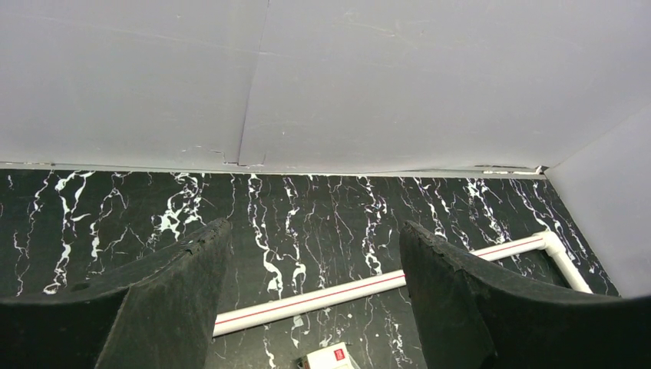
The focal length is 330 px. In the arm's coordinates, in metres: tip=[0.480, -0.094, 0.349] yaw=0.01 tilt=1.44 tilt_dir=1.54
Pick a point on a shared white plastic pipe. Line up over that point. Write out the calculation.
Shared white plastic pipe: pixel (245, 318)
Where the gripper would land: (240, 337)
Gap right in the picture ≈ 0.002 m
Gap up in the picture ≈ 0.020 m
Picture right, in the arm's axes = (cos(yaw), sin(yaw)) = (cos(0.01), sin(0.01)) = (1.000, 0.010)
Picture up, in the arm's axes = (-sin(yaw), cos(yaw)) = (-0.010, 1.000)
Move = gap right * picture right + gap up * picture up = 0.002 * (1.000, 0.010) + 0.020 * (-0.010, 1.000) = (0.002, 0.020) m
New position = tip + move = (0.480, -0.094) + (0.002, 0.020) = (0.482, -0.074) m
Distance to move = sqrt(0.002^2 + 0.020^2) = 0.02010 m
Lined up to begin with (within 0.02 m)? 0.02010 >= 0.02, so no
